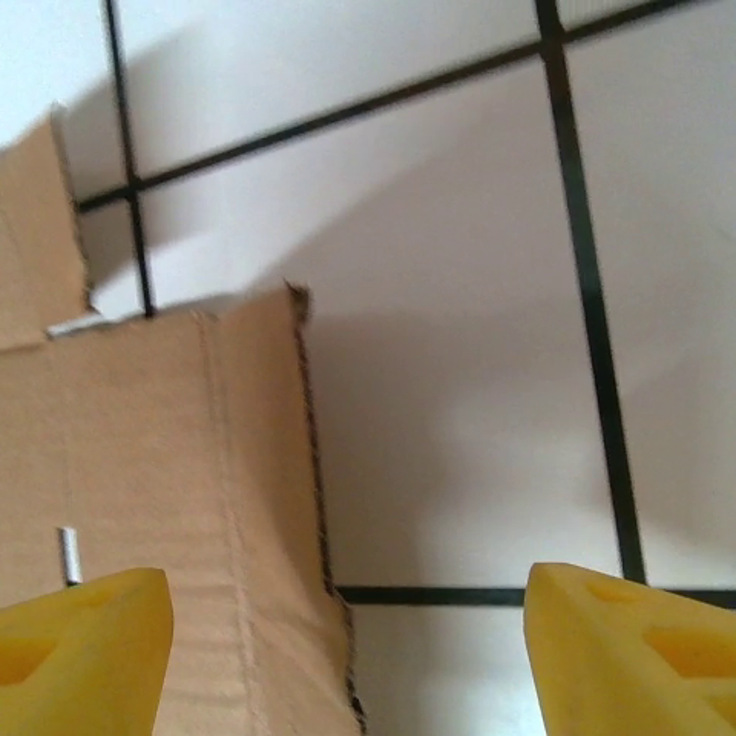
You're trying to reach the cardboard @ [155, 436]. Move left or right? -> Left.
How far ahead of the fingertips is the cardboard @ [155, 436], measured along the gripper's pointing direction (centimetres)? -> 5.9 centimetres.
